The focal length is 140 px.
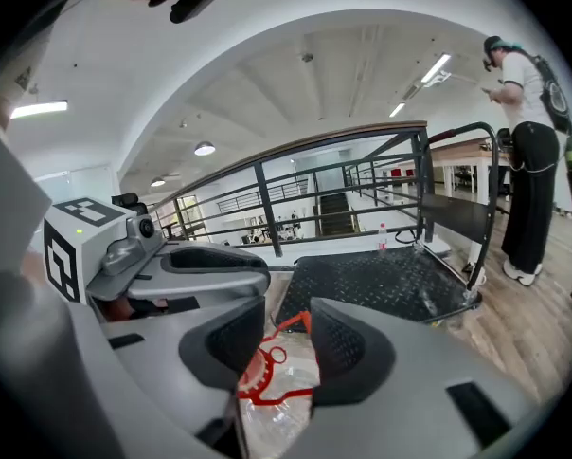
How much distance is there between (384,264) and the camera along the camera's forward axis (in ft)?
2.322

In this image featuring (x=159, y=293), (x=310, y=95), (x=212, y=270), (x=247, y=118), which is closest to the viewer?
(x=159, y=293)

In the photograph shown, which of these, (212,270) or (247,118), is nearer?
(212,270)

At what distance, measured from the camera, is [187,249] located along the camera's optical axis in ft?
0.408

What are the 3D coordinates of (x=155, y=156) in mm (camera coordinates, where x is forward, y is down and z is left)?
(3899, -2708, 4845)

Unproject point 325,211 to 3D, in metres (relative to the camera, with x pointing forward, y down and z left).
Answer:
(5.945, -0.779, -1.663)

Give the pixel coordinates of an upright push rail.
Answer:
[493,176]

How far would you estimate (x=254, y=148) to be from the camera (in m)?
6.188

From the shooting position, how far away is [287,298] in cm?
65.3

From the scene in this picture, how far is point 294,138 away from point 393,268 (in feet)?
22.015

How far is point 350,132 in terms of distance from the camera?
806 millimetres

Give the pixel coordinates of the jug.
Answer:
[273,403]

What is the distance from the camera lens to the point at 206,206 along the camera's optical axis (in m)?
7.243

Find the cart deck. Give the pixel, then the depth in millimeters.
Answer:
[376,280], 608 millimeters

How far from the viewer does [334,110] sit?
4.579 meters

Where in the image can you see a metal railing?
(310, 185)

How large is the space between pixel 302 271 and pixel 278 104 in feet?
17.597

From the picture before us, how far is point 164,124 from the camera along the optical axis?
8.781ft

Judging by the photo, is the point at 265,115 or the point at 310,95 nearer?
the point at 310,95

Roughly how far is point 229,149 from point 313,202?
182.59 inches

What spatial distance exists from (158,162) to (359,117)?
8.610 m
